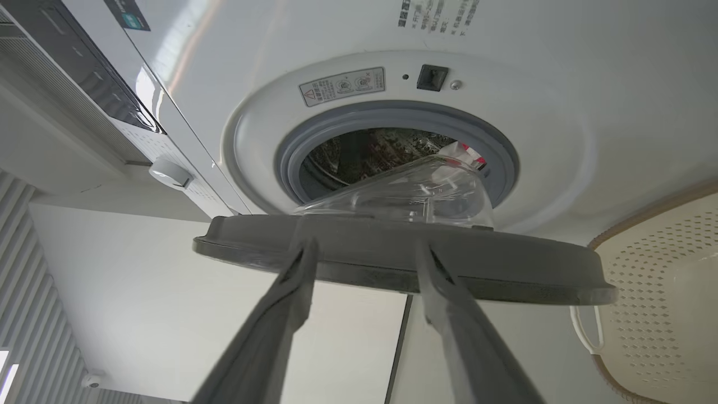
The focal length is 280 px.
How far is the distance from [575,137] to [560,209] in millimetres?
177

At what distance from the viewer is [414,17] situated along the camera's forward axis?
164 mm

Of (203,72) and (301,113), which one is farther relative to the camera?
(301,113)

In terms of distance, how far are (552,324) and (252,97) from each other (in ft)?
2.79

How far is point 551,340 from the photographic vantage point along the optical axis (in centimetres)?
68.6

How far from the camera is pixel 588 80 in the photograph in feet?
0.63

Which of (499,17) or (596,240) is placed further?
(596,240)

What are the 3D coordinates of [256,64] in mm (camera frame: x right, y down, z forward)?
(-77, -107, 213)

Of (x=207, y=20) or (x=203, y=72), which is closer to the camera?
(x=207, y=20)

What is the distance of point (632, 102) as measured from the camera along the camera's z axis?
7.82 inches

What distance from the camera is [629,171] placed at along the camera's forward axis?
28.0cm

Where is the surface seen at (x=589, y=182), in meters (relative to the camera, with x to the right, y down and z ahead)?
(0.280, -0.024, 0.321)

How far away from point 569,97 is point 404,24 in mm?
146

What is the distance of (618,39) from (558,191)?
23.7cm

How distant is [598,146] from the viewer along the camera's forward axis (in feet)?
0.85

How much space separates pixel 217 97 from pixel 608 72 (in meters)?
0.31

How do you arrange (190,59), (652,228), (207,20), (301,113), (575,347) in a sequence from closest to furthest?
1. (207,20)
2. (190,59)
3. (301,113)
4. (652,228)
5. (575,347)

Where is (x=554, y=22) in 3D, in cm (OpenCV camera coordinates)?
(11.5, -10.4, 15.3)

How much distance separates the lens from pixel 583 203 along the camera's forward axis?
1.194 ft

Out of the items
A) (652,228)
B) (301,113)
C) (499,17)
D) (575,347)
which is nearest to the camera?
(499,17)

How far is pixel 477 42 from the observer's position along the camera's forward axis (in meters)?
0.18

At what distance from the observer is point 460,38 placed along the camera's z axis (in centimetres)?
17.8
